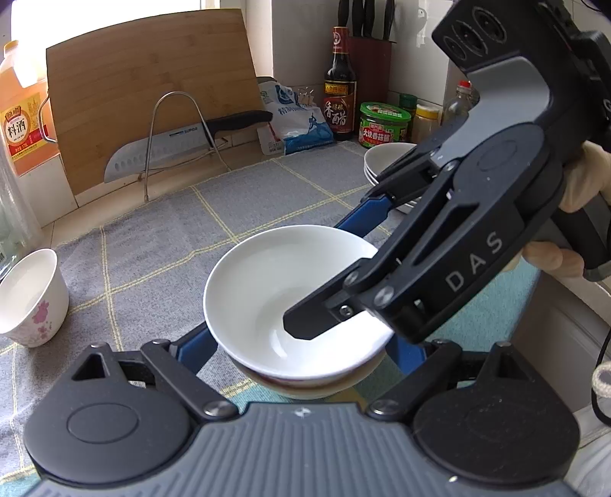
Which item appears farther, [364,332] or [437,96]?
[437,96]

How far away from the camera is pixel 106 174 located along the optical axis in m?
0.327

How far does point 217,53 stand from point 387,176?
40.4cm

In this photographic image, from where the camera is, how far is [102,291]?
0.803 feet

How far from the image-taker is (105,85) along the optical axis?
0.284 metres

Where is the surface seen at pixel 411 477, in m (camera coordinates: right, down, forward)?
(0.019, 0.038, 0.035)

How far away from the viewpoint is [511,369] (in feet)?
0.230

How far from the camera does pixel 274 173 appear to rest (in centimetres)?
43.2

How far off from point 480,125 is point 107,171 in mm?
429

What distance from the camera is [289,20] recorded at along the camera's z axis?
0.430 meters

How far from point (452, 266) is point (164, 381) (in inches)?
3.44

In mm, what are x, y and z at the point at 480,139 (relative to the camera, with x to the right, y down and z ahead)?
(74, -48, 94)

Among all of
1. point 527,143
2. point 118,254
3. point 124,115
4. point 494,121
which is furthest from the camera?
point 124,115

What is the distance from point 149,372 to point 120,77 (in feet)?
1.404

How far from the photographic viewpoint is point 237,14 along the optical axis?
0.367 metres

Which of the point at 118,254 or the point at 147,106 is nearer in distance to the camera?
the point at 118,254

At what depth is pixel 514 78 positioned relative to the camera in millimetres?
76

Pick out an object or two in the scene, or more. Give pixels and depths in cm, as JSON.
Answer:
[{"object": "cutting board", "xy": [153, 92], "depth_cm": 33.6}, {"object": "white bowl", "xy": [290, 291], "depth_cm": 19.3}, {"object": "knife", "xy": [160, 153], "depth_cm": 37.0}]
